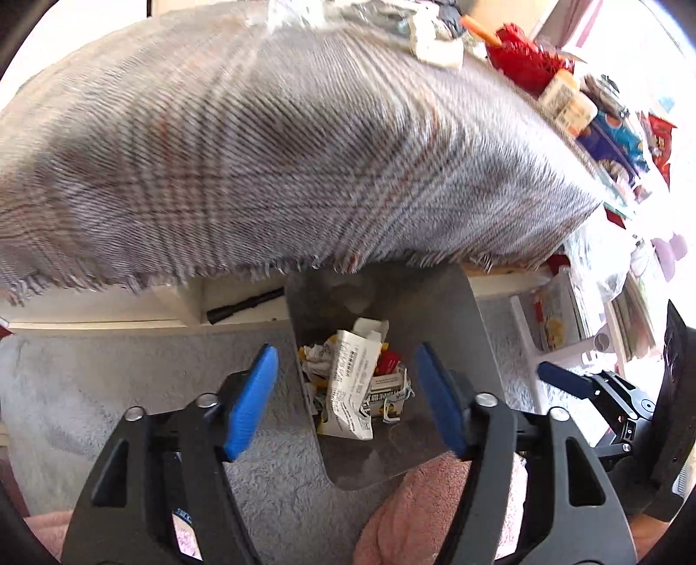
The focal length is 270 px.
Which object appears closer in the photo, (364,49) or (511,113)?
(364,49)

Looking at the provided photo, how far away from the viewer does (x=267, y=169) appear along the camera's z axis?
112 millimetres

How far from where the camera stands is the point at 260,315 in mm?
385

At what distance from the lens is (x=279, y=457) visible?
0.331 meters

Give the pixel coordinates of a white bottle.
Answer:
[565,99]

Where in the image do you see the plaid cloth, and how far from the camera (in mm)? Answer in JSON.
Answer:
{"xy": [283, 151], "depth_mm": 105}

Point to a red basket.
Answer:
[521, 64]

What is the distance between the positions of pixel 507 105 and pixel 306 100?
8.37 inches

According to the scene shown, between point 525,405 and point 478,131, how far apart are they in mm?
613

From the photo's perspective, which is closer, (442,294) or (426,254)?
(426,254)

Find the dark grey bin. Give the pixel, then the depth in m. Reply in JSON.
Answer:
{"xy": [469, 330], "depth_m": 0.261}

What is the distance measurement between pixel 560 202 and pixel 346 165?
0.205m

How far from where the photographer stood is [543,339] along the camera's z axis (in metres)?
0.553

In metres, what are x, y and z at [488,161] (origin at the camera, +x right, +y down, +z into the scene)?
(0.081, -0.069, 0.130)

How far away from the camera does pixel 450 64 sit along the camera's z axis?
6.59 inches

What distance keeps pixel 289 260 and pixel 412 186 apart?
0.342 feet

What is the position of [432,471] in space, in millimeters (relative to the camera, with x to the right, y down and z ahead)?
(118, 272, 296)

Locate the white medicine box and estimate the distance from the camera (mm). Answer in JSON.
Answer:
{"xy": [350, 390], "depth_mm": 299}

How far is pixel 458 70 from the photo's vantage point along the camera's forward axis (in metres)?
0.170

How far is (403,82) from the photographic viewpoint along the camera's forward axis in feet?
0.399

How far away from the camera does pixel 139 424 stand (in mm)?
54

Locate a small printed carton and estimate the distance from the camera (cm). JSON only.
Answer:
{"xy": [382, 393], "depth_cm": 34.7}

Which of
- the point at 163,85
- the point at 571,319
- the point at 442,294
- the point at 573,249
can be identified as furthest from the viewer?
the point at 571,319
